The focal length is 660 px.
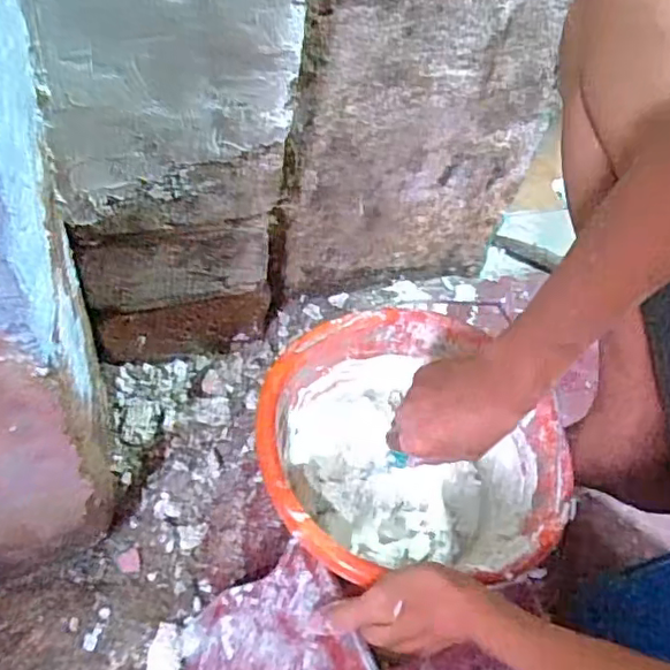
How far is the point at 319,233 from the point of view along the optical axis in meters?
0.692

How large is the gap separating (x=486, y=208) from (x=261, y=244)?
279 mm

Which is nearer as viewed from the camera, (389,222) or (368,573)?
(368,573)

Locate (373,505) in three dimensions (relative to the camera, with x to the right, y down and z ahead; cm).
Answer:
(3.2, 14.4, 55.8)

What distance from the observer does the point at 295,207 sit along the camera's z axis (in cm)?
64.8

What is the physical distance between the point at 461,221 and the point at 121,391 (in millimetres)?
411

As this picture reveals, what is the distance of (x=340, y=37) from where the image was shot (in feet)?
1.671

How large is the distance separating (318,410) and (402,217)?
23.5 cm

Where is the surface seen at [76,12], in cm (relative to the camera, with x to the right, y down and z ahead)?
(-14.8, -18.5, 38.0)

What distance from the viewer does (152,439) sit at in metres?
0.652

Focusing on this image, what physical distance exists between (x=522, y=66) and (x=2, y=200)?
477 millimetres

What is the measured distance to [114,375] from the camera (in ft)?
2.211

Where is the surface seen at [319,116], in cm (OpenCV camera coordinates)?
(-1.3, -18.6, 56.8)

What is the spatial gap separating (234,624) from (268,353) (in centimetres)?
29.5

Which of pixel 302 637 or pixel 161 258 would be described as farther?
pixel 161 258

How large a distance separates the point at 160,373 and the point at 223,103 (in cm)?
31.9

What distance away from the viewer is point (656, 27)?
0.434m

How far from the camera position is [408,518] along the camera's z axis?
0.553m

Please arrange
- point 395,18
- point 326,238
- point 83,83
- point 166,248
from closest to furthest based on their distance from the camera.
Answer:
1. point 83,83
2. point 395,18
3. point 166,248
4. point 326,238

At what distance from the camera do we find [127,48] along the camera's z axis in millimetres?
407

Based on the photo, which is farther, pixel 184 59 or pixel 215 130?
pixel 215 130

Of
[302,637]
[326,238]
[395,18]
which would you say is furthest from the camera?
[326,238]

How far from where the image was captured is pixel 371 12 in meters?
0.499
